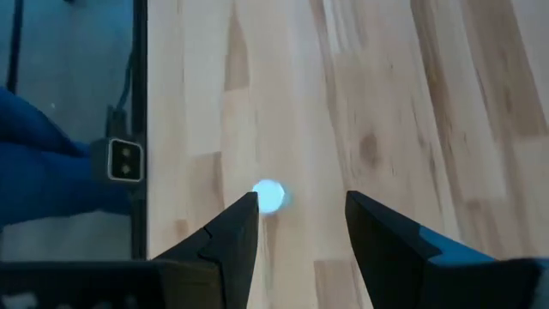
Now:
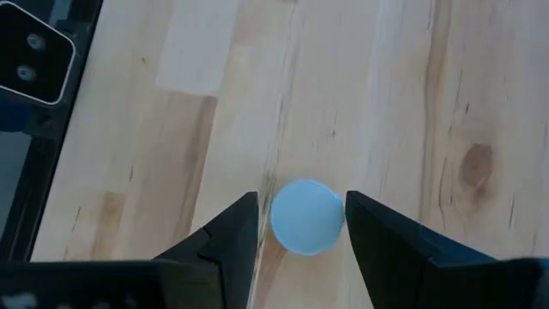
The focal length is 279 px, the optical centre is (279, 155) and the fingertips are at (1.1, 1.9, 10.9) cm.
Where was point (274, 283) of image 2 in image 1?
[276, 243]
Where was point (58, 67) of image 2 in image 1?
[136, 160]
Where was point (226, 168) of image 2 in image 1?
[235, 189]
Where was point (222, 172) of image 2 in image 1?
[233, 190]
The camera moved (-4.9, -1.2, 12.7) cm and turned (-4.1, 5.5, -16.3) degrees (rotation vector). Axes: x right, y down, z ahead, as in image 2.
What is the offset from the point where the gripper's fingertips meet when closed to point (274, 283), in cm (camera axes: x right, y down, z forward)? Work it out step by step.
Same point in image 1: (276, 243)
Lens distortion: small
With the camera's turn undone = (276, 243) rotated by (4.1, -5.5, 16.3) degrees = (228, 214)
Parallax in y = 214 - 283 = -69 px
Pixels from centre = 214 - 155 = 59 px
Depth = (focal length * move down - pixels from centre * move ahead) / parallax = (279 * (-1.2) - 59 * 12.7) / (-69) = (-334.8 - 749.3) / (-69) = -1084.1 / (-69) = 15.7 cm
Right of the camera = (x - centre x) * depth / focal length = (274 - 279) * 15.7 / 279 = -0.3 cm
Down from the camera = (y - centre y) * depth / focal length = (283 - 155) * 15.7 / 279 = 7.2 cm
From the fingertips = (right, down, depth) - fingertips = (-0.3, 7.2, 15.7) - (1.1, 1.9, 10.9) = (-1.4, 5.3, 4.8) cm
If I closed now, would that point be between the fingertips? no
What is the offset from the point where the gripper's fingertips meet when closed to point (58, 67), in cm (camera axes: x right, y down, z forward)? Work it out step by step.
Same point in image 1: (136, 160)
Lens distortion: small
With the camera's turn undone = (136, 160) rotated by (4.1, -5.5, 16.3) degrees = (107, 93)
Parallax in x = 107 - 58 = 49 px
Pixels from centre = 107 - 279 = -172 px
Depth = (focal length * move right - pixels from centre * move ahead) / parallax = (279 * (-4.9) - (-172) * 12.7) / 49 = (-1367.1 - (-2184.4)) / 49 = 817.3 / 49 = 16.7 cm
Right of the camera: about -13.5 cm
Down from the camera: about -5.4 cm
From the fingertips = (right, down, depth) - fingertips = (-13.5, -5.4, 16.7) - (1.1, 1.9, 10.9) = (-14.6, -7.3, 5.8) cm
If I closed now, would that point be between the fingertips? no
